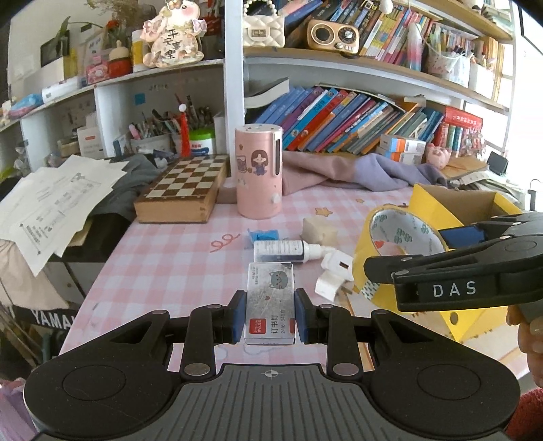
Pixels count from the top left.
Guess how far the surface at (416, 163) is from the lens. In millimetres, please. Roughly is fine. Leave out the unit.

668

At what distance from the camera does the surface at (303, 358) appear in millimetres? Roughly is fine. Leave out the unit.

245

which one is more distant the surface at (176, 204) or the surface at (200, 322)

surface at (176, 204)

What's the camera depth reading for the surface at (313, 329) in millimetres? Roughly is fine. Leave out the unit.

95

